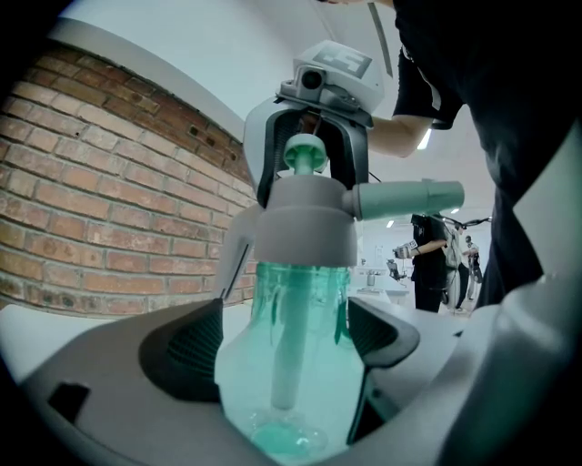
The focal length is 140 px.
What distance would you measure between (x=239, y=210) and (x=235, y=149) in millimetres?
281

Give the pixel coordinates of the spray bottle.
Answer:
(301,309)

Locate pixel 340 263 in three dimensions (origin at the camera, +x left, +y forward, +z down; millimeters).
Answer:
(-26, 67, 15)

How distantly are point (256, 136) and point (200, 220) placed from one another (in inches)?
16.40

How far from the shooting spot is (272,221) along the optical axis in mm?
74

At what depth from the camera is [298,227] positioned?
67mm

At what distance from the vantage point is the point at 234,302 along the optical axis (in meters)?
0.510

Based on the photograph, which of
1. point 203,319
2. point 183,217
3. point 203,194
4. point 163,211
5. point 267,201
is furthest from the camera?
point 203,194

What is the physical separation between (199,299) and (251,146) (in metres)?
0.494

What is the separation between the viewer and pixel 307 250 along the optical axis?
6.5 centimetres

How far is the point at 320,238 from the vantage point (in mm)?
66

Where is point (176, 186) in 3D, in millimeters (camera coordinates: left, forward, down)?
(352, 346, -150)

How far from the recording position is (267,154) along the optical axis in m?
0.106

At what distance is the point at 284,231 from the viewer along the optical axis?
2.72 inches

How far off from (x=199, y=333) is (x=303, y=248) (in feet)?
0.238

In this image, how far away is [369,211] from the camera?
0.085 metres

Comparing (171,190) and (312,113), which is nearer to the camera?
(312,113)

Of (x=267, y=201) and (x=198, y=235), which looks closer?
(x=267, y=201)
